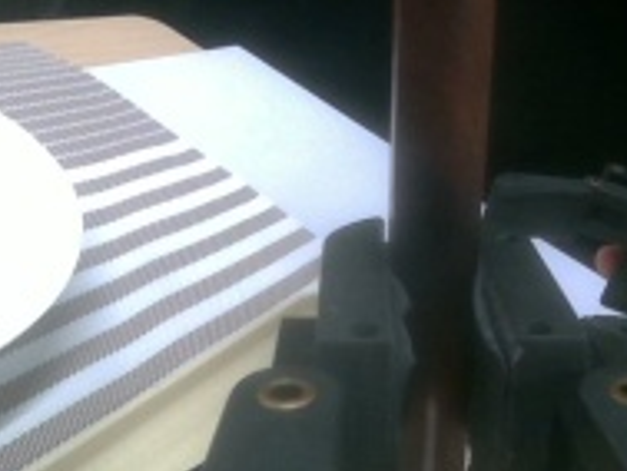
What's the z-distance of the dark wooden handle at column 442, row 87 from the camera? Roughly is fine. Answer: 8 centimetres
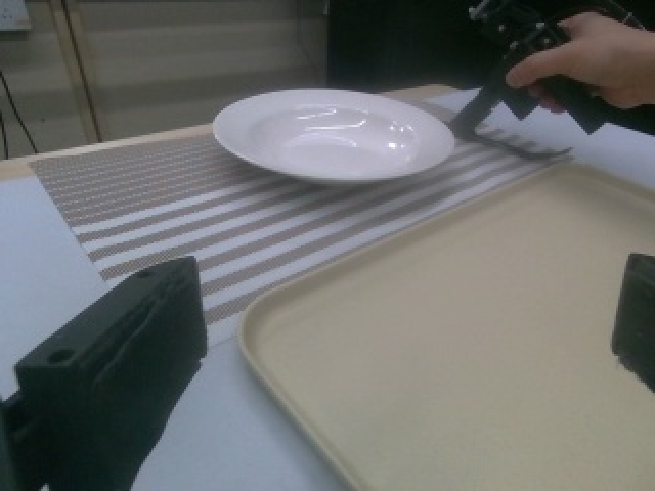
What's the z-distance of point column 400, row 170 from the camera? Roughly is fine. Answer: 36 centimetres
